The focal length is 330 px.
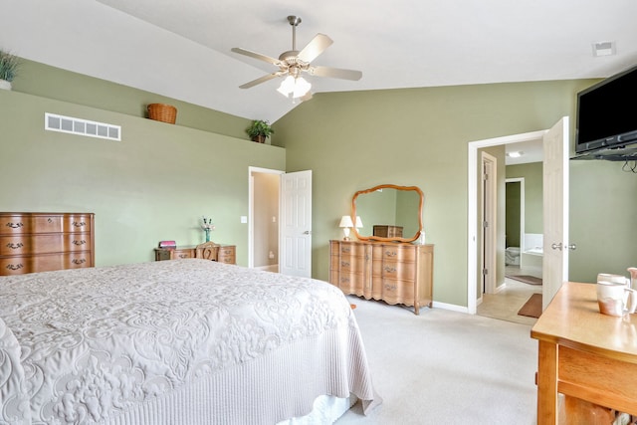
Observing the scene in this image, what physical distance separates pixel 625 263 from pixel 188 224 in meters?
5.20

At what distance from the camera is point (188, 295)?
5.51 feet

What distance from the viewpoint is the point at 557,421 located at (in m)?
1.17

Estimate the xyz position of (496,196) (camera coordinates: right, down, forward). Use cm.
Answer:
(292, -26, 539)

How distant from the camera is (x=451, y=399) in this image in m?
2.17

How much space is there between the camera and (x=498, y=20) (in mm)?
2531

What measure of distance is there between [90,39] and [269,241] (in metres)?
4.62

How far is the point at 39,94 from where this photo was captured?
3871 mm

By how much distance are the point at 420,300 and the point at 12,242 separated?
14.7 ft

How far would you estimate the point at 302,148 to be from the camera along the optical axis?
5.96 meters

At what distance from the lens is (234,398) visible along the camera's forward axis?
136 cm

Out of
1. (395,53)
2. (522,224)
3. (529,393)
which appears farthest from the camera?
(522,224)

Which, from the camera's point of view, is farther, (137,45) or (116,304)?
(137,45)

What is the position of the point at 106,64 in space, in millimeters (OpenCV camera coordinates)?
(-2677, -1868, 4129)

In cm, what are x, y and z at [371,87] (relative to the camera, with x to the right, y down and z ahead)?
(76, -180, 471)

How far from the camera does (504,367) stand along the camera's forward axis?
8.63 feet

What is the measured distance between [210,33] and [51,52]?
1.91 m

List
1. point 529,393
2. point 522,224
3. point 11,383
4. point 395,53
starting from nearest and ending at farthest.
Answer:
point 11,383 → point 529,393 → point 395,53 → point 522,224

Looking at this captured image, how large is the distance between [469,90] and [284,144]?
11.0 ft

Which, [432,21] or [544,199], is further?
[544,199]

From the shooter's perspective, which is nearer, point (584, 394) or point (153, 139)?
point (584, 394)

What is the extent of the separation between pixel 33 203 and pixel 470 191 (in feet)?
16.5

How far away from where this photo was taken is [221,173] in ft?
17.4
